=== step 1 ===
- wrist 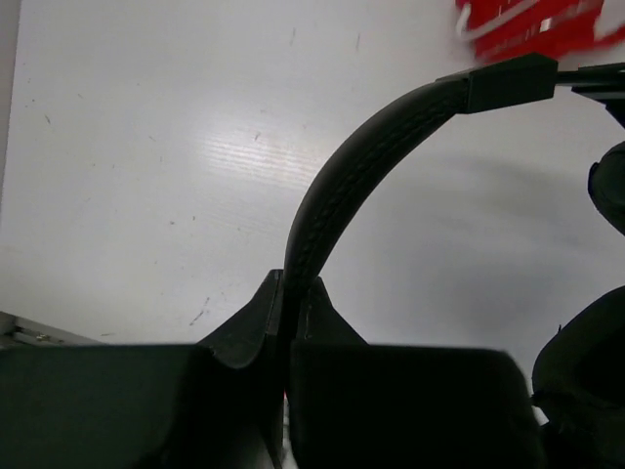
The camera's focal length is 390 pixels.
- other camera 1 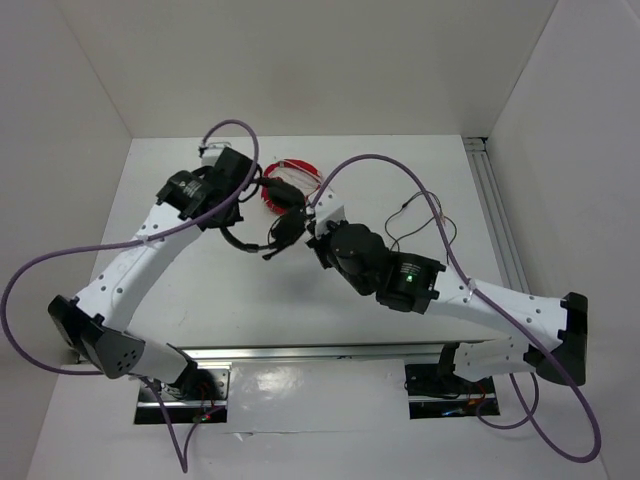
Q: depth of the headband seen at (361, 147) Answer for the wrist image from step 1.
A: Around 0.101 m
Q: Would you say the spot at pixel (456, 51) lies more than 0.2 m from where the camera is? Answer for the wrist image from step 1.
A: Yes
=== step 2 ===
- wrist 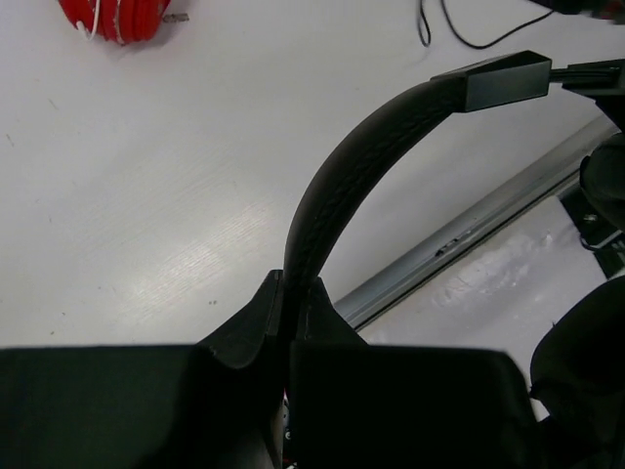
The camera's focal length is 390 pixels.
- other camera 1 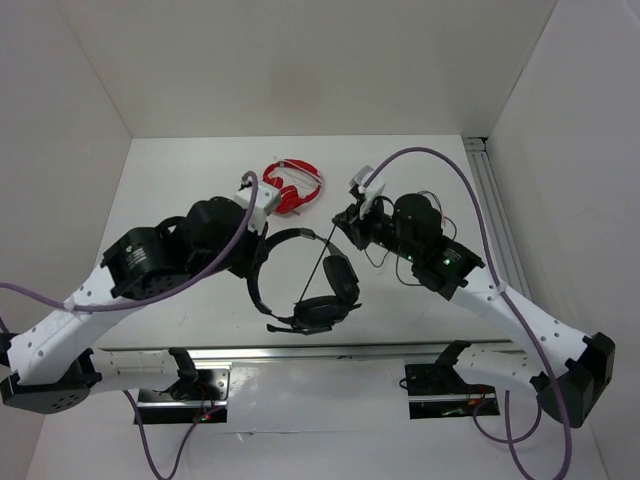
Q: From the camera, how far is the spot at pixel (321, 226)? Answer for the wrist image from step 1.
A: Around 0.104 m
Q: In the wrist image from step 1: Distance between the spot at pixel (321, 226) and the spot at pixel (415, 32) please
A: Around 0.330 m
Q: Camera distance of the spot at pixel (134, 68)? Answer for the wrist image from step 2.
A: Around 0.446 m
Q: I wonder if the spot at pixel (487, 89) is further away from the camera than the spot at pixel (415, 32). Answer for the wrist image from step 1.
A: No
